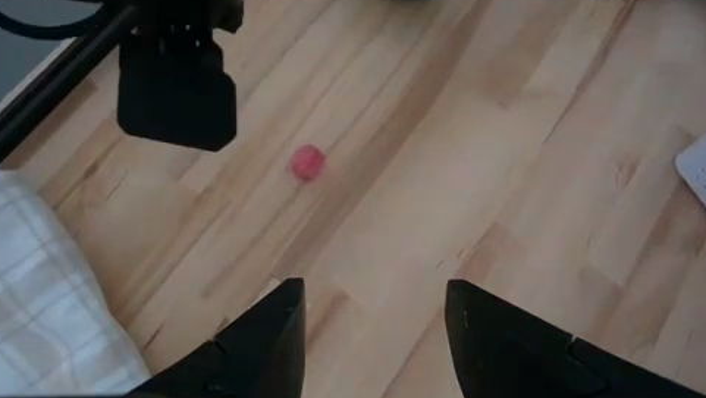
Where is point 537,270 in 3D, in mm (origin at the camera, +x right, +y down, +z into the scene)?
(172, 67, 445)

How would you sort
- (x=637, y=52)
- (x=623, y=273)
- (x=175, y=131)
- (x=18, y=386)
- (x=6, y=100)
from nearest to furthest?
(x=175, y=131)
(x=18, y=386)
(x=6, y=100)
(x=623, y=273)
(x=637, y=52)

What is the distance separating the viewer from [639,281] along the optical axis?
0.456m

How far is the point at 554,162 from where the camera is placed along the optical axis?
47.8cm

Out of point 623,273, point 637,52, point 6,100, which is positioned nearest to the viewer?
point 6,100

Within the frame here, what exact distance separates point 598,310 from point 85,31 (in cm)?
53.8

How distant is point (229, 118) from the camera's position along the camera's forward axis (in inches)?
10.25

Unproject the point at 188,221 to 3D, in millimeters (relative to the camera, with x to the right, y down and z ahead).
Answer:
(-145, 20, 412)

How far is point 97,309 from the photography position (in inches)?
13.44

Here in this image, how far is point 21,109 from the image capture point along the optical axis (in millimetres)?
404

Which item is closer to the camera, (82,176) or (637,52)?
(82,176)

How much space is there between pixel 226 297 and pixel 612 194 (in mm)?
382

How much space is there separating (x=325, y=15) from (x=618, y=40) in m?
0.317

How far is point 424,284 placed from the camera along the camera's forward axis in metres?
0.427

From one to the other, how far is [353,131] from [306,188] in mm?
73

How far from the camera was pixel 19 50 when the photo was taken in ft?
4.324

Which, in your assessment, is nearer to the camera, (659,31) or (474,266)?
(474,266)

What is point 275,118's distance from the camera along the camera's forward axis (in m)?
0.450

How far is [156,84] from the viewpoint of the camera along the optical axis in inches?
9.48

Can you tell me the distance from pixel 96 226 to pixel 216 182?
4.29 inches

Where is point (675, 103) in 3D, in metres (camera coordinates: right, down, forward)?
(0.339, -0.100, 0.516)

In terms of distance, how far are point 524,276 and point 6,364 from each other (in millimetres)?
428
